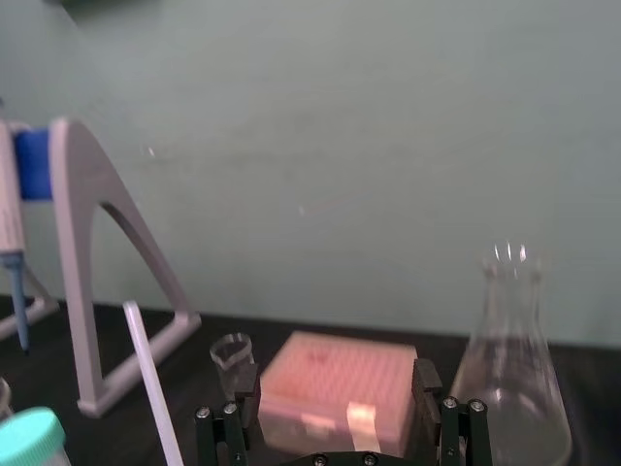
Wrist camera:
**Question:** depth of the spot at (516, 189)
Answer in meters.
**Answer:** 0.57

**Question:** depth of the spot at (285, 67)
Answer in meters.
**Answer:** 0.62

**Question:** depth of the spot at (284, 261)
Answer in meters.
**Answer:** 0.77

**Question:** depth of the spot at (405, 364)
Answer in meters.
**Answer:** 0.30

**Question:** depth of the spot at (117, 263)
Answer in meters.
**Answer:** 0.96

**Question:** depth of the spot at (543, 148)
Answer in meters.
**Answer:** 0.53

